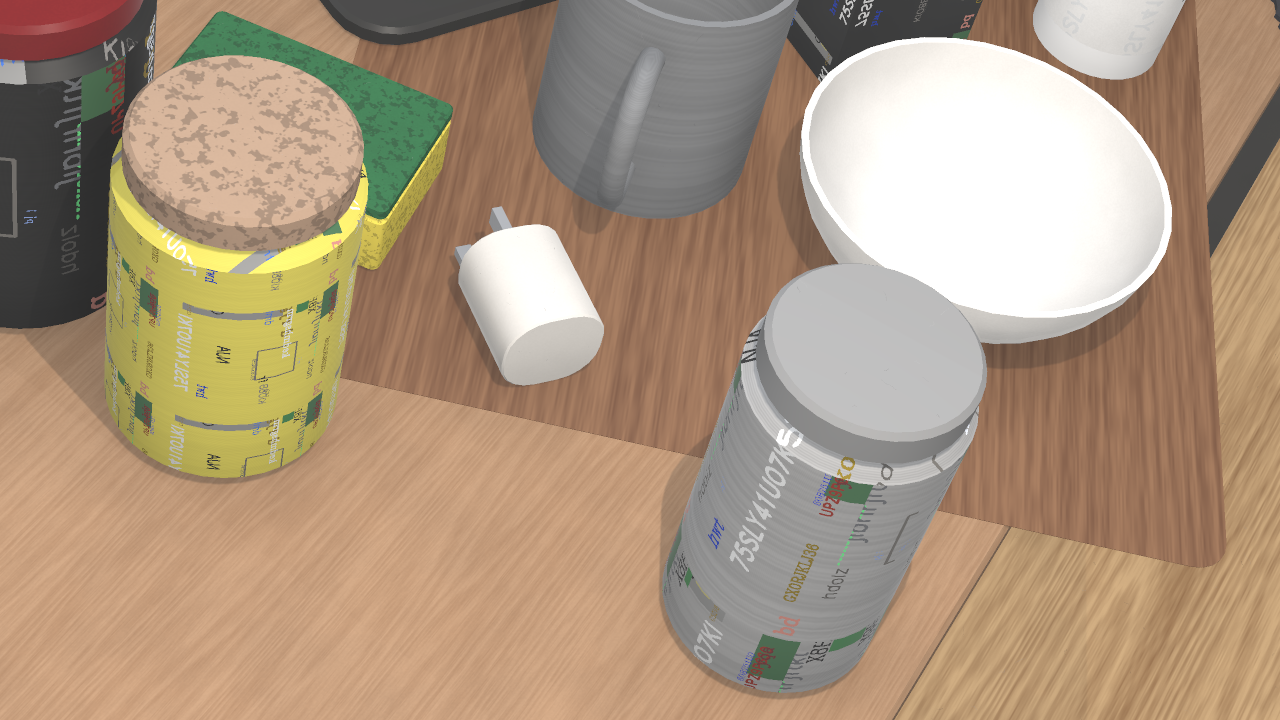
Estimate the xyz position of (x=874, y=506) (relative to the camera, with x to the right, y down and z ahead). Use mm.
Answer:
(72, 45, 701)

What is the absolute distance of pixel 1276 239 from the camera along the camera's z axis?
7.238 feet

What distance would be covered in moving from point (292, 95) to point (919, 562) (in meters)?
0.286

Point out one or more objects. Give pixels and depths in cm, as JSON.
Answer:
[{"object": "jar", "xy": [231, 264], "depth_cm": 71.2}]

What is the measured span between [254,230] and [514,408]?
0.560ft

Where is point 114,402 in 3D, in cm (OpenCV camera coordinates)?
(-18.2, 1.5, 79.3)

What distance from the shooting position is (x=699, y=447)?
85.2 cm

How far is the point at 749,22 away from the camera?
850mm

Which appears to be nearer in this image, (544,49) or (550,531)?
(550,531)

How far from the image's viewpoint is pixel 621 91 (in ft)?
2.868

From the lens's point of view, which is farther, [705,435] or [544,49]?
[544,49]

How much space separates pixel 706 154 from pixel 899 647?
0.700 feet

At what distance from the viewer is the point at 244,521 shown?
792 mm

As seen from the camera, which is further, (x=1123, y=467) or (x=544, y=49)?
(x=544, y=49)

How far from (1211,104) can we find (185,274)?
20.56 inches

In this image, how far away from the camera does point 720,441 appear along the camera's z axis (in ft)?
2.398

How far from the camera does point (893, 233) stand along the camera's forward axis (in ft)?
3.079

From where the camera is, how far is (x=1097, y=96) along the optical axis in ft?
3.093
